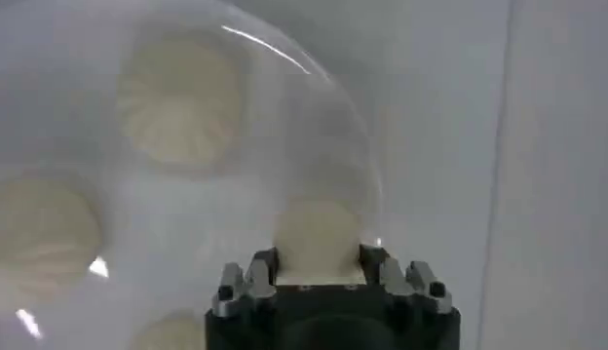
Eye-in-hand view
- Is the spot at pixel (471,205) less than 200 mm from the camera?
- no
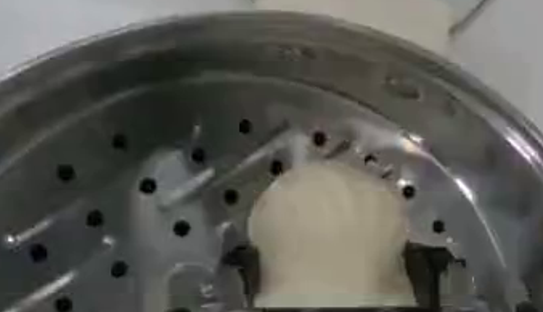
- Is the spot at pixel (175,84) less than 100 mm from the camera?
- no
